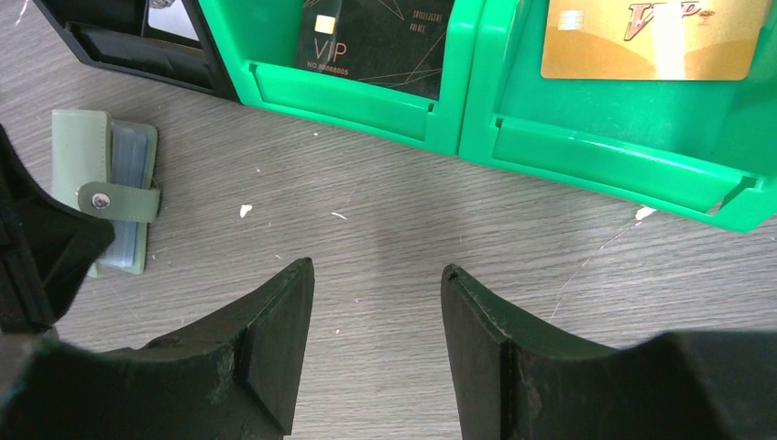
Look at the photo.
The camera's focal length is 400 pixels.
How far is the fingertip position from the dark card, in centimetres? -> Looks like 12.8 cm.
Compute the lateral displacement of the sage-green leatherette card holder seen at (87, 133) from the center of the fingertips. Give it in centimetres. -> Best guess: 18.5 cm to the left.
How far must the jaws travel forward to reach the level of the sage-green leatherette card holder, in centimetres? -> Close to 12.3 cm.
